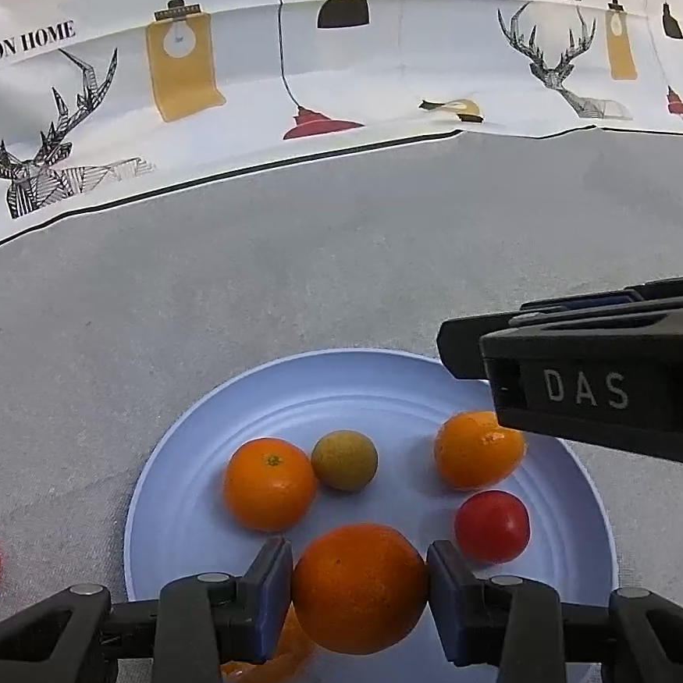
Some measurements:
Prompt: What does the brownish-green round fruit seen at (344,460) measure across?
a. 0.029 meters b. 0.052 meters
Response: a.

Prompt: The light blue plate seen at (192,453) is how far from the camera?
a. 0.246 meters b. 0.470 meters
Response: a.

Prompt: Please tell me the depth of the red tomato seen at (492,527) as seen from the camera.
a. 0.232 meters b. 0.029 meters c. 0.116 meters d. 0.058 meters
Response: a.

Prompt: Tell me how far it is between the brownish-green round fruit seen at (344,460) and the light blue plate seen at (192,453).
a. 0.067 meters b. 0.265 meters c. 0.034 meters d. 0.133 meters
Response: a.

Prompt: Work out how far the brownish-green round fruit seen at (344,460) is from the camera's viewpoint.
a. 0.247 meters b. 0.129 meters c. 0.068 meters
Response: a.

